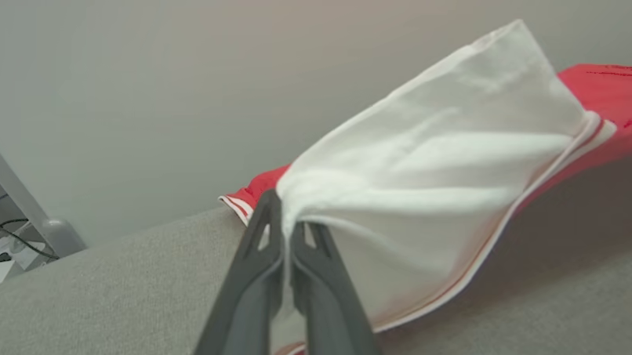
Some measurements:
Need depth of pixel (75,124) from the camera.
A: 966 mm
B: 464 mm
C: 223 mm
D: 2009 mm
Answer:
B
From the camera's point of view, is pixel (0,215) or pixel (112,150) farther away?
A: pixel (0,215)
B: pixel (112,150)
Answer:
A
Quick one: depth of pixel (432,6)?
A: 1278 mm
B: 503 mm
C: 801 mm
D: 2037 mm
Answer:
B
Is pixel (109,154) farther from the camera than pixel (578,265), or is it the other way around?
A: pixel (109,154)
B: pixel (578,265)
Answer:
A
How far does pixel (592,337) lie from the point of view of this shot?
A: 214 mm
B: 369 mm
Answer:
A
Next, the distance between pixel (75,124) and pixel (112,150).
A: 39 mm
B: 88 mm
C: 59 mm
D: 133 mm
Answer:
C
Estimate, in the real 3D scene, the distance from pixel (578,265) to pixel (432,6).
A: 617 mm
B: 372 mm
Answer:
B
